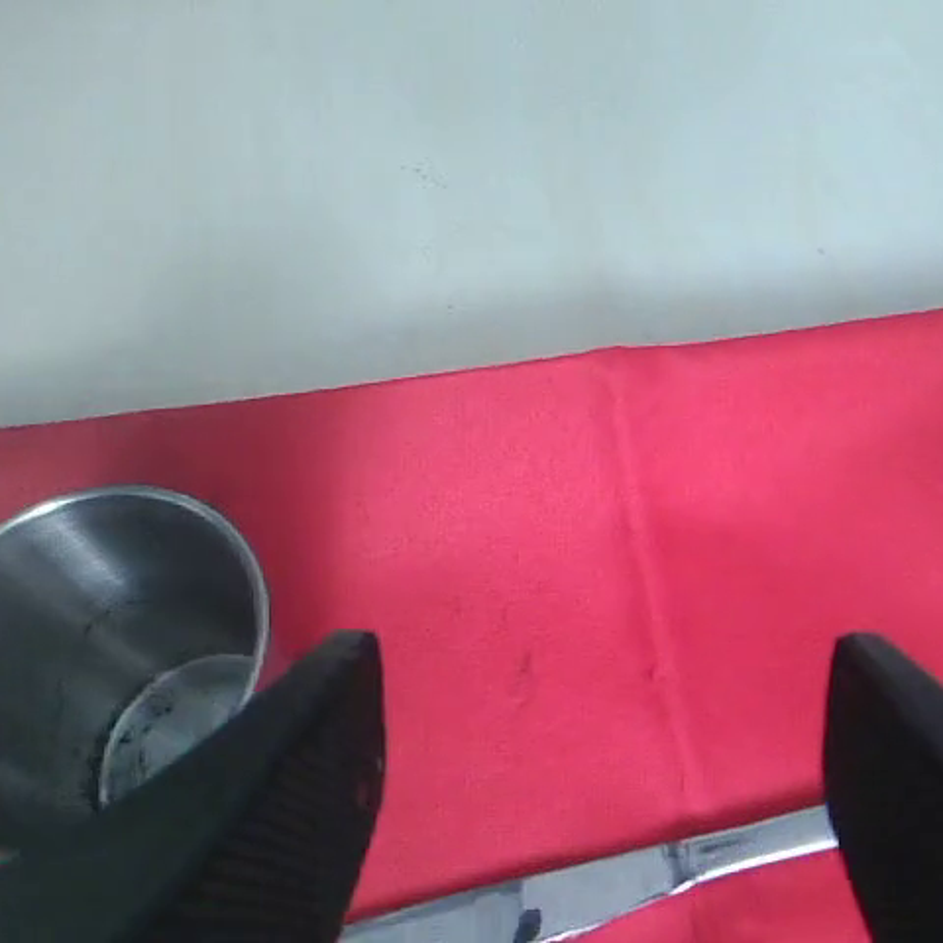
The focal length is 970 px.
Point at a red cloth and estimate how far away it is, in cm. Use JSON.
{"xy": [608, 554], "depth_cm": 28.8}
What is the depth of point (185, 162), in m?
0.386
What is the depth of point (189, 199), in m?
0.375
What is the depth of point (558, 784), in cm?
25.6
